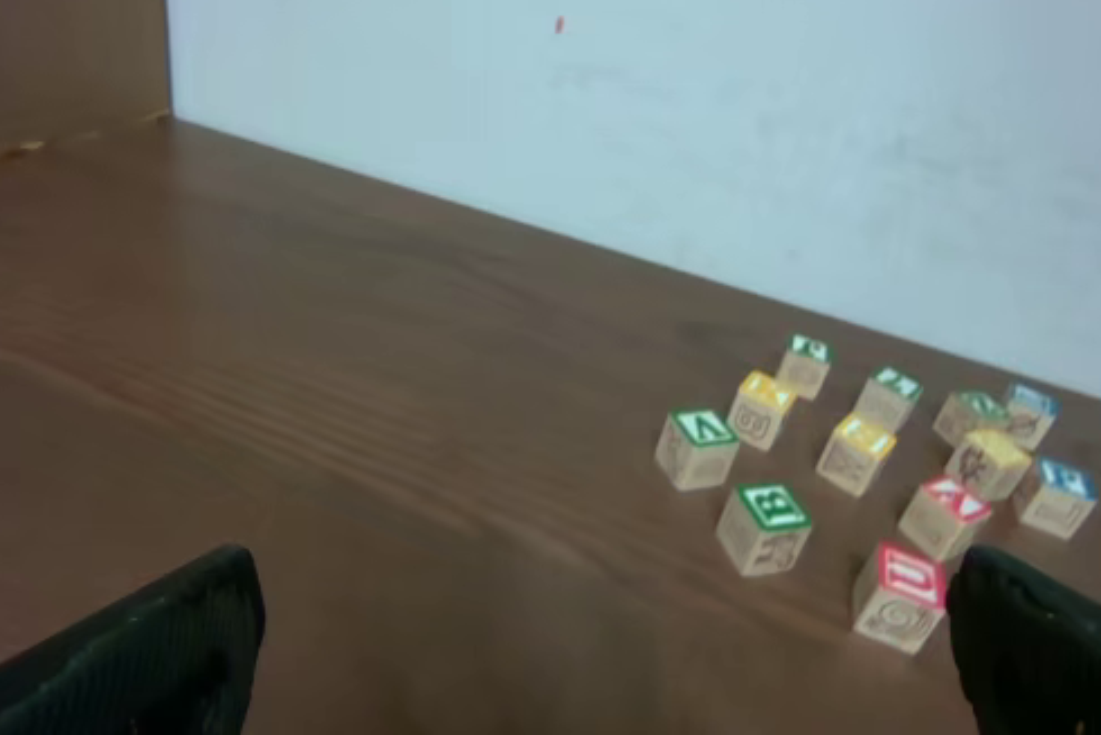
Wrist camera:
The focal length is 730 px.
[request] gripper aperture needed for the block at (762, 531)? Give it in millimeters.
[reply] 39 mm.
